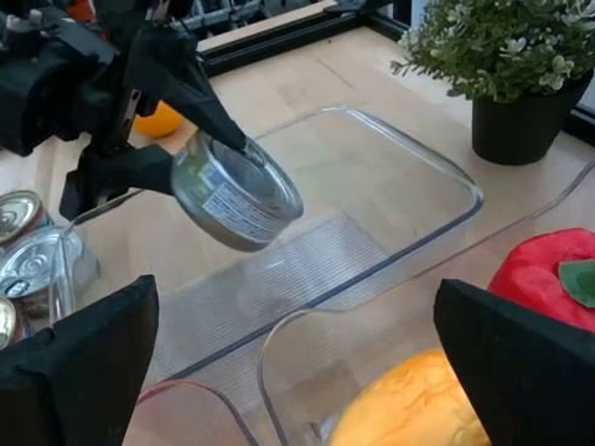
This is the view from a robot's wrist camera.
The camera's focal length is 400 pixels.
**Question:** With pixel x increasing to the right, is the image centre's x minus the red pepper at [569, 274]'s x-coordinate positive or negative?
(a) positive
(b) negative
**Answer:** (b)

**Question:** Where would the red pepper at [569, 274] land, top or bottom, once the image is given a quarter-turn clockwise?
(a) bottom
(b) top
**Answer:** (a)

